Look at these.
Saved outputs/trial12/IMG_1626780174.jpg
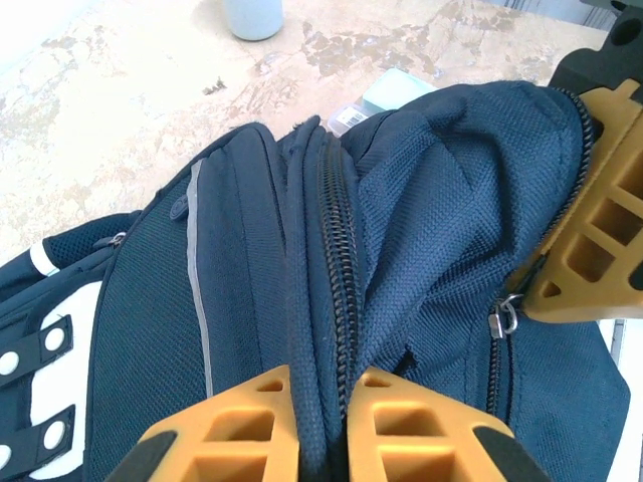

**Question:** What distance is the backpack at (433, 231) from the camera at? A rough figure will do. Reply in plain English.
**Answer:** The depth of the backpack at (433, 231) is 10 centimetres.

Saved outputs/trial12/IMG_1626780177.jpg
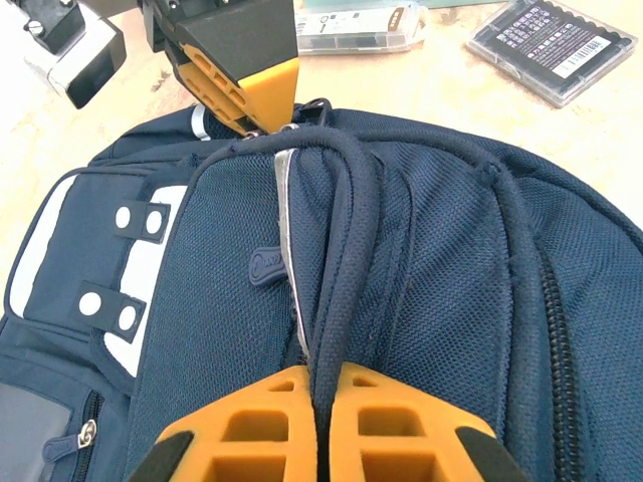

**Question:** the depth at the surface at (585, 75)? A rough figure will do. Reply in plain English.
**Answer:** The picture puts the surface at (585, 75) at a depth of 24 centimetres.

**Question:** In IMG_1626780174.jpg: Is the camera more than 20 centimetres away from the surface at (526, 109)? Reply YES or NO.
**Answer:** NO

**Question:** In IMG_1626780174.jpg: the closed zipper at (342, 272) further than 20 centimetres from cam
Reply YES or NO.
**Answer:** NO

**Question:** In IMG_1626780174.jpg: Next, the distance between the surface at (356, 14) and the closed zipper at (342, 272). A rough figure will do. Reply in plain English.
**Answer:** The vector from the surface at (356, 14) to the closed zipper at (342, 272) has a length of 57 centimetres.

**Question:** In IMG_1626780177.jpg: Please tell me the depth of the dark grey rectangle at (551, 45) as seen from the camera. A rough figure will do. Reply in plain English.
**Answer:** The distance from the camera to the dark grey rectangle at (551, 45) is 26 centimetres.

